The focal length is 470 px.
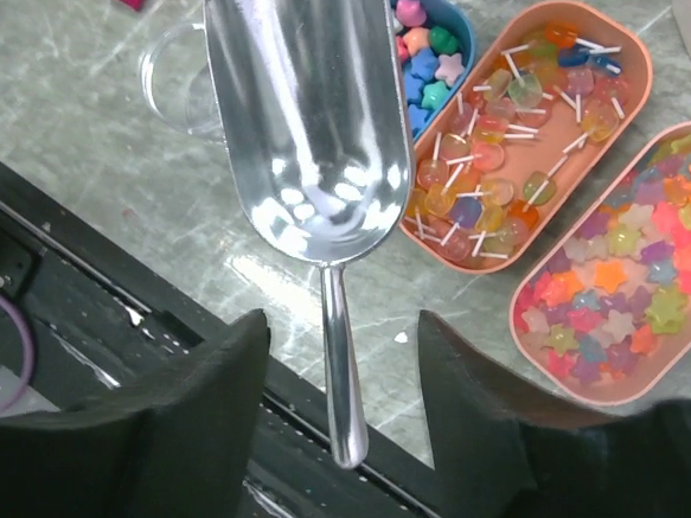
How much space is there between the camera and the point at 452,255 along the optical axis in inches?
13.12

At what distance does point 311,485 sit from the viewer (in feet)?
1.23

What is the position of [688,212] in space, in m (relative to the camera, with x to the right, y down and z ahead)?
(0.226, -0.031, 0.299)

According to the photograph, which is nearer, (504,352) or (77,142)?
(504,352)

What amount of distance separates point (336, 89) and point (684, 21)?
1.020 feet

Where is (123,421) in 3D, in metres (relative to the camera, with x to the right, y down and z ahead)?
(-0.030, 0.022, 0.064)

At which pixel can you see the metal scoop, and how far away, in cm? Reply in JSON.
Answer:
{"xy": [308, 114], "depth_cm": 14.4}

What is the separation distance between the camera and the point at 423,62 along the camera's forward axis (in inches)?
13.56

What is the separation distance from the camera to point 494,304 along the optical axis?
1.135 feet

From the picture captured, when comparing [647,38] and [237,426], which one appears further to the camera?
[647,38]

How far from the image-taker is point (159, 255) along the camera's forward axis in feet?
1.36

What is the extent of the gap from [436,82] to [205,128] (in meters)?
0.20

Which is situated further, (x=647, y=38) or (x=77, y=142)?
(x=77, y=142)

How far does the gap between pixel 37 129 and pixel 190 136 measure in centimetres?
16.5

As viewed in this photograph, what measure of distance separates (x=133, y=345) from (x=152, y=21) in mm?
291

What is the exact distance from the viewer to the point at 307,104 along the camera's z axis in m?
0.14

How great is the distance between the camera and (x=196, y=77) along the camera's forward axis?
16.18 inches

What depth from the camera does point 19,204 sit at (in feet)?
1.49
